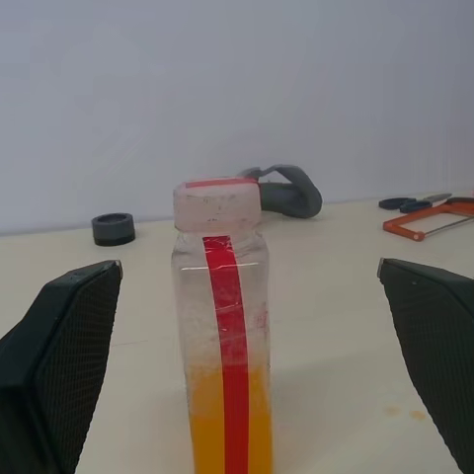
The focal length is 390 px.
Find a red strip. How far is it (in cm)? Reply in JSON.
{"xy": [220, 254], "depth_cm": 15.7}
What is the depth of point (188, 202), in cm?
15.5
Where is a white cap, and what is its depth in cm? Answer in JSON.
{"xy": [222, 204], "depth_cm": 15.3}
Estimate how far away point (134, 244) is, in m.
0.562
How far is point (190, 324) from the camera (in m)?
0.164
